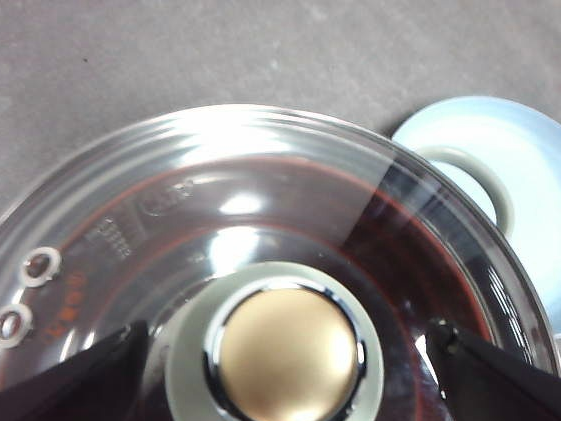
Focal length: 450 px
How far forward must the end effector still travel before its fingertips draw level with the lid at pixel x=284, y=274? 13mm more.
